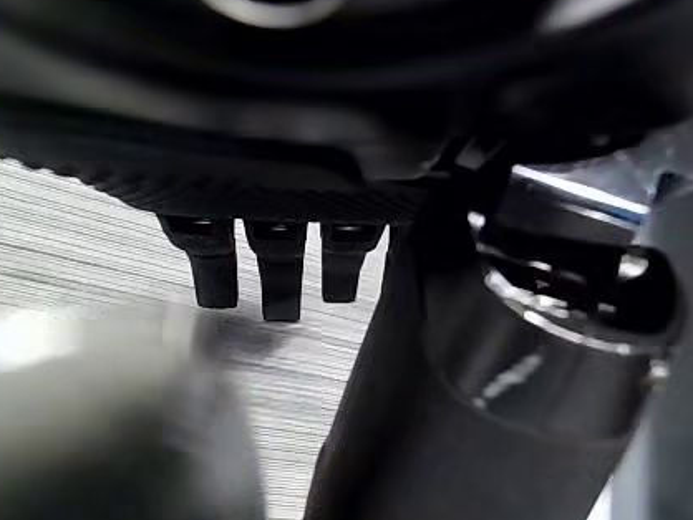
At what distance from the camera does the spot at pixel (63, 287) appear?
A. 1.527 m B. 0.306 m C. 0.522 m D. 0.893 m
C.
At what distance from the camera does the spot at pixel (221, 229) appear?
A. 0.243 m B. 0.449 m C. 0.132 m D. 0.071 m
C.
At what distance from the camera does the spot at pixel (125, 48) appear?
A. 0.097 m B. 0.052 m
B.
